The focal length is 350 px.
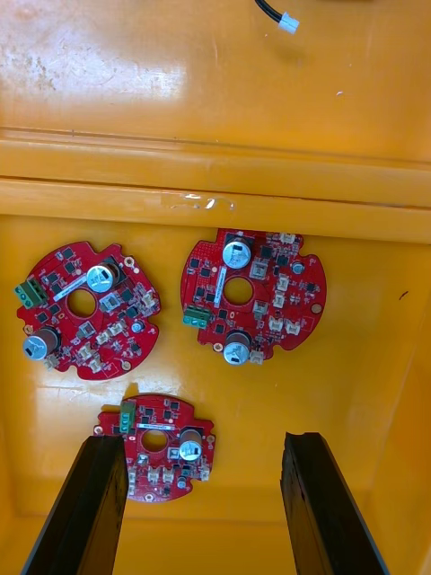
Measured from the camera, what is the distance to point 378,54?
0.618ft

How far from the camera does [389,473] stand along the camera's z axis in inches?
10.74

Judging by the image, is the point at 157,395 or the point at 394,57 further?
the point at 157,395

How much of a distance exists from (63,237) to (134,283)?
0.053m

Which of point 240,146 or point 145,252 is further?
point 145,252

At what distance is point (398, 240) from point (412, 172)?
0.029 m

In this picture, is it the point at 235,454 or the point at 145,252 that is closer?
the point at 145,252

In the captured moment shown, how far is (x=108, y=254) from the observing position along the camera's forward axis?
21.8 centimetres

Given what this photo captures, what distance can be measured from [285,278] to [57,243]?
143 mm

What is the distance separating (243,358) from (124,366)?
0.079 meters

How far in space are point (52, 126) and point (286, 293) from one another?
16.7 cm

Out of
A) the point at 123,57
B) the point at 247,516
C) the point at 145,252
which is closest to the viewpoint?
the point at 123,57

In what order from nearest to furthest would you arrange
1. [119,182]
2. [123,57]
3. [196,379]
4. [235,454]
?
[119,182] < [123,57] < [196,379] < [235,454]

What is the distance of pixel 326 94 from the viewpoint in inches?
7.66

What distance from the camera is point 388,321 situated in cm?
24.1

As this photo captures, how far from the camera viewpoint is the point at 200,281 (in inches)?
8.89

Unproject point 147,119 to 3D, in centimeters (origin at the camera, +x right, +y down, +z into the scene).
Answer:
(-3.3, -8.9, 19.7)

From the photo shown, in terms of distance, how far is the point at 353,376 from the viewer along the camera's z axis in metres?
0.256

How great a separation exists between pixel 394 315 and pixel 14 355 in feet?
0.871

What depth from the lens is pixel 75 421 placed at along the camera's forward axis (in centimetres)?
26.7

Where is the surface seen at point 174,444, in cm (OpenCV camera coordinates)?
(-2.4, 12.5, 26.5)

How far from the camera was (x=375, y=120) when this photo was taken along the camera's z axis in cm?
19.9

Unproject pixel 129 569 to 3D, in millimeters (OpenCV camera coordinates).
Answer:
(-61, 231, 277)
